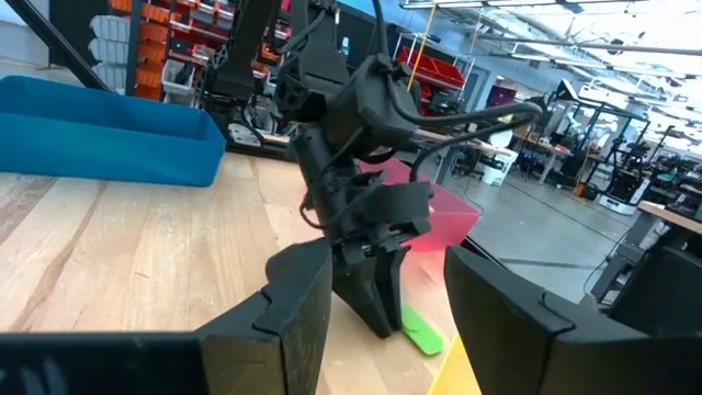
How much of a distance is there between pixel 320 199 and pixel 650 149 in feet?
19.889

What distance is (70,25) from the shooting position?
274.9cm

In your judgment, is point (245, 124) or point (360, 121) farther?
point (245, 124)

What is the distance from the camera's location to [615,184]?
16.292 ft

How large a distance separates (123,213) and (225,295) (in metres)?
0.167

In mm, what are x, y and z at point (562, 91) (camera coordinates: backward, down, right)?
(-5033, -1568, 2997)

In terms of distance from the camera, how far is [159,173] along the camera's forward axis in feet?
1.523

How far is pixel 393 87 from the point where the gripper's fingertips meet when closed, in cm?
22.3

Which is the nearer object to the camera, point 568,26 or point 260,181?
point 260,181

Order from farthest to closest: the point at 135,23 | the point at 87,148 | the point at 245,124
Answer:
the point at 135,23 > the point at 245,124 > the point at 87,148

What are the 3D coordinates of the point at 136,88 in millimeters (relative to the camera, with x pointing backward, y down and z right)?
(-2503, -803, -1526)

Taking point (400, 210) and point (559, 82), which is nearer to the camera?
point (400, 210)

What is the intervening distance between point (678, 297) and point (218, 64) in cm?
235.5

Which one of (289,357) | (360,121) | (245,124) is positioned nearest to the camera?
(289,357)

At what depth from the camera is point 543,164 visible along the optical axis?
5.240 m

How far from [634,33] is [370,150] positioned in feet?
19.392

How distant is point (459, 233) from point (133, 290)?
1.408ft

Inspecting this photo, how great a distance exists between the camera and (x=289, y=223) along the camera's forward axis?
0.476 metres

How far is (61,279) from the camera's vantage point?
10.69 inches

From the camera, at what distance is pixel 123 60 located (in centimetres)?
247.0

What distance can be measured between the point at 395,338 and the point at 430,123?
0.196 meters

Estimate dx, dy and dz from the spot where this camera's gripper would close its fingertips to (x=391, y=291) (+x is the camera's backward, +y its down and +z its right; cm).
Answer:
(-22.7, 6.6, 2.7)

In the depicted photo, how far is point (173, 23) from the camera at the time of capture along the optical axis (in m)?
2.321

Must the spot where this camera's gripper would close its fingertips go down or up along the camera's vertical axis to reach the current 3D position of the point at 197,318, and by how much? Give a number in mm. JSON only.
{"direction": "down", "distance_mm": 73}

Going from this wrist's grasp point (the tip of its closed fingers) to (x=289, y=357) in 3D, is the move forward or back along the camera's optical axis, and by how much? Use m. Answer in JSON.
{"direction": "back", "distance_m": 0.047}

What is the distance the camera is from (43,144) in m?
0.391

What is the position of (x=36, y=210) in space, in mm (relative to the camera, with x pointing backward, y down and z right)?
(-341, 8, -305)
